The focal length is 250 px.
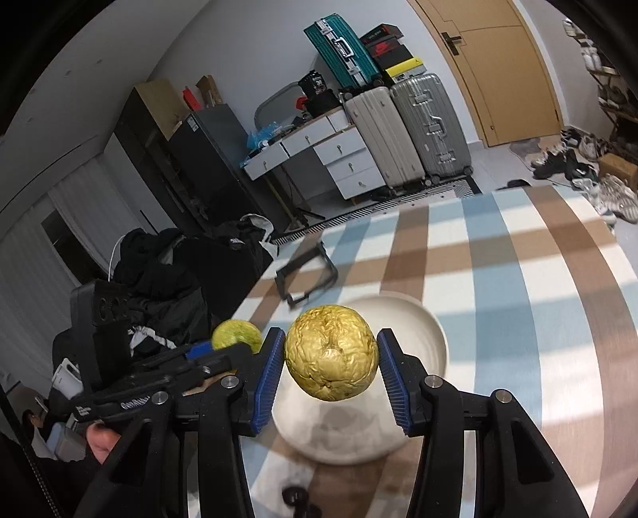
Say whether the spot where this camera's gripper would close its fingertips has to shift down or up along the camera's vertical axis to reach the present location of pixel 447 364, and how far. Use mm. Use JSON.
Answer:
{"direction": "down", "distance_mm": 36}

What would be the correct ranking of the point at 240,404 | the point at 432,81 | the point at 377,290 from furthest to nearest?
the point at 432,81 → the point at 377,290 → the point at 240,404

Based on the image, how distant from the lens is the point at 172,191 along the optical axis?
2415mm

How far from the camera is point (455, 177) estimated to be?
1453 mm

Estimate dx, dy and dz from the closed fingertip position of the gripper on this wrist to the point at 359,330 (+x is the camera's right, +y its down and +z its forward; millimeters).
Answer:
(11, -13, -25)

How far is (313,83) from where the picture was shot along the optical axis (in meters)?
1.335

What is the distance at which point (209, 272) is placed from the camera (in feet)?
2.566

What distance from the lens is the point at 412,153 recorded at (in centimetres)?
146.0

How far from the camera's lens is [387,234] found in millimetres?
437

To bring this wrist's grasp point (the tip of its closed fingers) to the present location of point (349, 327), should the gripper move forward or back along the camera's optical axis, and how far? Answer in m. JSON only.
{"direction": "back", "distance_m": 0.026}

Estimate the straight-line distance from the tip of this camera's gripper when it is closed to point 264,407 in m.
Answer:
0.061

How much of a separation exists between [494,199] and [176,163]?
118.37 inches

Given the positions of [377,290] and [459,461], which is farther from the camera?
[377,290]

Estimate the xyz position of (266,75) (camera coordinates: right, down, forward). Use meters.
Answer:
(-0.619, -1.928, 1.712)

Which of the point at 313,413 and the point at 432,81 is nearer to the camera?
the point at 313,413

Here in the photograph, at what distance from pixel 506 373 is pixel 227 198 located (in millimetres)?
2474

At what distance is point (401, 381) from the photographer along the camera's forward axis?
79mm

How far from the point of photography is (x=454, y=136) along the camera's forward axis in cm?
126.0

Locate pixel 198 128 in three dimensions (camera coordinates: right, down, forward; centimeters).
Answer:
(-120.1, -133.6, 168.9)

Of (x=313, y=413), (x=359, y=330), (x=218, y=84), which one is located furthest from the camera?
(x=218, y=84)

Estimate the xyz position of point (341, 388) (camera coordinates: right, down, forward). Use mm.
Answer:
(5, 48, 97)

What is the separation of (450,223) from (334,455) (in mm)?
366

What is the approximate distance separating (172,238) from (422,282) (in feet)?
3.076

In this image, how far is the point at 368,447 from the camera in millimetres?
173

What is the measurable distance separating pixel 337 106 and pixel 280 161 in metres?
0.632

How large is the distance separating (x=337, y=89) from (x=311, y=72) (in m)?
0.246

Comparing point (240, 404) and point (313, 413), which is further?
point (313, 413)
